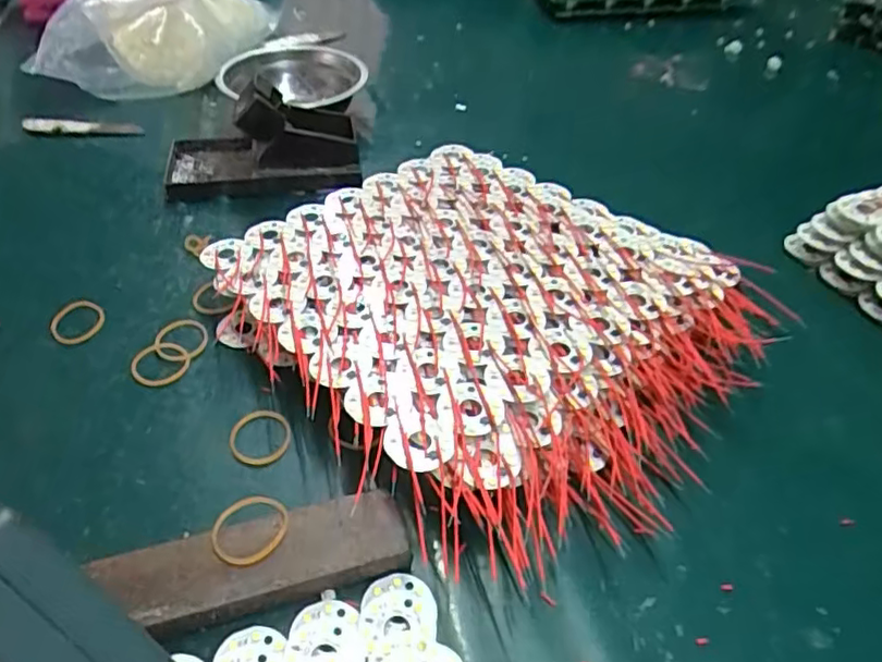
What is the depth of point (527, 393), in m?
0.372
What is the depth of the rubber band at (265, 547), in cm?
28.9
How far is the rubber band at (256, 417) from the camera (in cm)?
34.2
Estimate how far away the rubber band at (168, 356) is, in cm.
37.6
